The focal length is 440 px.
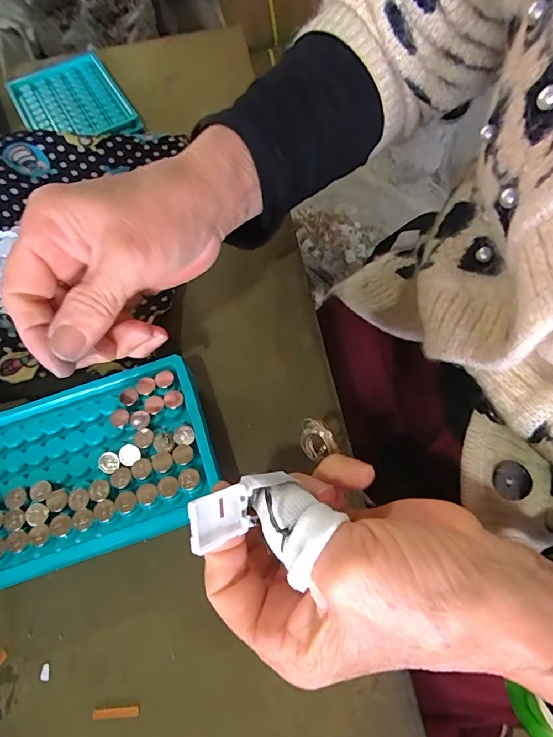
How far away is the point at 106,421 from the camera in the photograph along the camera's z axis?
253mm

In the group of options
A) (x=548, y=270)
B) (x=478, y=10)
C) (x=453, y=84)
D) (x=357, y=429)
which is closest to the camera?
(x=548, y=270)

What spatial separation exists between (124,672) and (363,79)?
36.3cm

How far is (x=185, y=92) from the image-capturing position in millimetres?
476

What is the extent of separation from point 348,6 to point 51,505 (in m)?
0.344

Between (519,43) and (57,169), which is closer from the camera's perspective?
(519,43)

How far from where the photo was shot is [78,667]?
0.208 meters

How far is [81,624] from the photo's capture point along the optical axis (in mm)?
217

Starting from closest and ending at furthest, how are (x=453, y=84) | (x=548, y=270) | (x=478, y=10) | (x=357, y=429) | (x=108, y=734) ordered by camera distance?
1. (x=548, y=270)
2. (x=108, y=734)
3. (x=478, y=10)
4. (x=453, y=84)
5. (x=357, y=429)

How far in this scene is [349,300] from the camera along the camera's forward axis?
387 mm

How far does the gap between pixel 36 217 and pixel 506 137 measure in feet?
0.664

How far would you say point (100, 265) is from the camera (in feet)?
0.660

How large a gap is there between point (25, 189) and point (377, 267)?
0.301 m

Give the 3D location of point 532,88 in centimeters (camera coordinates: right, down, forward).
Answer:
(9.8, -10.7, 18.0)

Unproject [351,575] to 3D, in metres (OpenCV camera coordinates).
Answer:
(0.024, 0.066, 0.136)

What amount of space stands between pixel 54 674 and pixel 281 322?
23.7 cm

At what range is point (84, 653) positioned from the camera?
21.1 cm

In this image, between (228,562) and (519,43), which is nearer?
(228,562)

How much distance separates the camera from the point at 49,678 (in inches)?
8.10

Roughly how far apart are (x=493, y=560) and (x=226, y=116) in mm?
248

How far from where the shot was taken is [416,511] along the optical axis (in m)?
0.177

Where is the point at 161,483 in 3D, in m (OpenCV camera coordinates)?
(-0.061, 0.061, 0.226)

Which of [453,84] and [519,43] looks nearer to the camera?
[519,43]
